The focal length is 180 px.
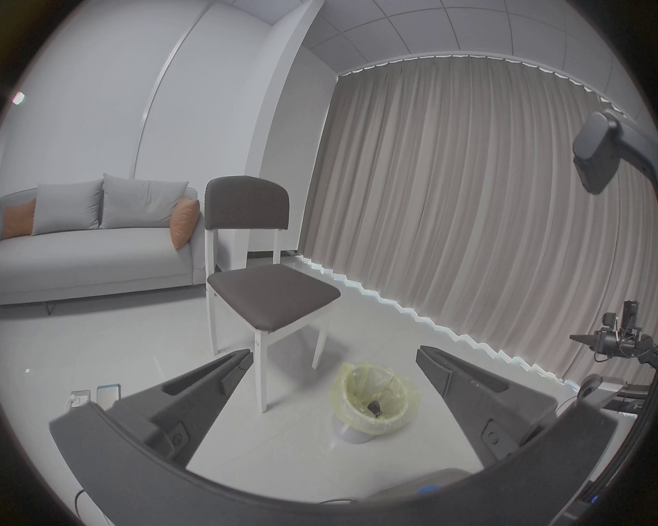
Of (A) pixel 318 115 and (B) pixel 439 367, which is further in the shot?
(A) pixel 318 115

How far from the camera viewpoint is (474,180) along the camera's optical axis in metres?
1.178

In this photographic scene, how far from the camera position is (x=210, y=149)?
3.878 ft

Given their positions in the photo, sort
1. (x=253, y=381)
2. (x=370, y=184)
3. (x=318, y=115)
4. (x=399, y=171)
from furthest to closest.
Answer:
(x=318, y=115) → (x=370, y=184) → (x=399, y=171) → (x=253, y=381)

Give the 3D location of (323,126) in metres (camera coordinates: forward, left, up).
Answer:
(2.142, 0.088, 1.965)

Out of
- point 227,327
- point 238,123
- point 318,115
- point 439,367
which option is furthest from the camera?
point 318,115

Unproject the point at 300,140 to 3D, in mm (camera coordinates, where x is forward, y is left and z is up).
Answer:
(1993, 380, 1592)

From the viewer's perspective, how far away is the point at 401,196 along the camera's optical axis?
1629 millimetres

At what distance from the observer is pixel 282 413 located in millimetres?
536

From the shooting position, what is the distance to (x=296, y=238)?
253.3 cm

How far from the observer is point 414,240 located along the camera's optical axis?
5.220 ft

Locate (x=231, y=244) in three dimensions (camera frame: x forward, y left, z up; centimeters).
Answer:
(119.7, 71.4, 14.6)

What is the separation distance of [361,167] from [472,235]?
133.3cm

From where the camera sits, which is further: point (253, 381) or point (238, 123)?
point (238, 123)

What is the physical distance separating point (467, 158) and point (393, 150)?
768 mm

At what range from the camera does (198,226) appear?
924 millimetres

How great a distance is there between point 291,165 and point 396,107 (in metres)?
1.430

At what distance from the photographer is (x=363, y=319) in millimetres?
1353

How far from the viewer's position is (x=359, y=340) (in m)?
1.086

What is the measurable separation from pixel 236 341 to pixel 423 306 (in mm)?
1496

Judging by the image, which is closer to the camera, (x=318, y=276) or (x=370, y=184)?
(x=370, y=184)

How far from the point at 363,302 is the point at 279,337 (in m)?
1.267

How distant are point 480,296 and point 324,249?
69.61 inches
